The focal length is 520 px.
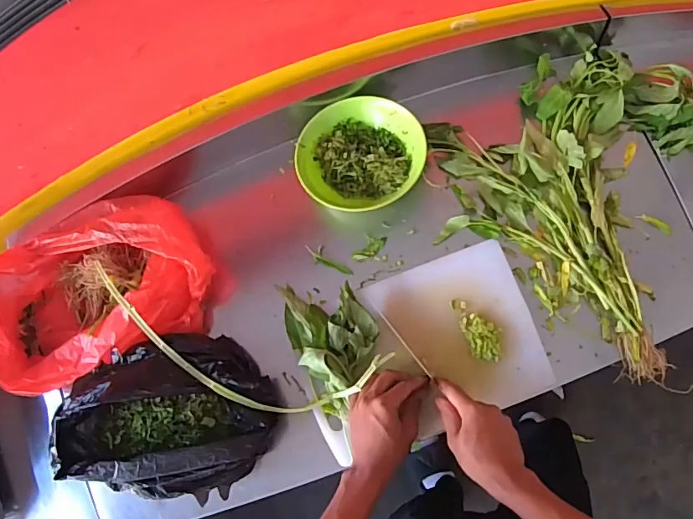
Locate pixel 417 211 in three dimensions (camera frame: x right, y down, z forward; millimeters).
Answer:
(96, -67, 701)

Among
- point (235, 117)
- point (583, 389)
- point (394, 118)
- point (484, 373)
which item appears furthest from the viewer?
point (583, 389)

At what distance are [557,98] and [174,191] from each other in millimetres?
607

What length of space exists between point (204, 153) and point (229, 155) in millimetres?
41

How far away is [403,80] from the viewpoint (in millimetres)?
751

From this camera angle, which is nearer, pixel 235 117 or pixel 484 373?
pixel 484 373

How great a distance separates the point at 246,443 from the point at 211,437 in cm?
5.5

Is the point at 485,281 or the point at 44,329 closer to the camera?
the point at 485,281

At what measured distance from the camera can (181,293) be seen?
26.65 inches

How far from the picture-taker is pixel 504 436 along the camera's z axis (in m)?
0.519

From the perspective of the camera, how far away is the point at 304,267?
0.709 meters

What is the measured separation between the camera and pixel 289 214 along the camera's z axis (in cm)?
73.5

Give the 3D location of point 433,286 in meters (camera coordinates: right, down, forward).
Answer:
(0.113, 0.035, 0.660)

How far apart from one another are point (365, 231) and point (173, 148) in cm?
34.3

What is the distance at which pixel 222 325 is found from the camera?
0.724 meters

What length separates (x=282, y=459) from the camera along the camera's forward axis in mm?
636

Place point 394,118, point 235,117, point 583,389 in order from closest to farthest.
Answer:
point 394,118 → point 235,117 → point 583,389

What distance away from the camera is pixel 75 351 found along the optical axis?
25.92 inches

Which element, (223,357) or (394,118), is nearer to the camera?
(223,357)

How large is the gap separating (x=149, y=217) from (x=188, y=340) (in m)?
0.191

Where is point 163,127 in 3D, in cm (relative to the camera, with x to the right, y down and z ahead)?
(-26.5, -19.4, 69.1)

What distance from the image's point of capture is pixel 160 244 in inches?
26.01

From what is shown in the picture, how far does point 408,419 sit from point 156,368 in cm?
32.4
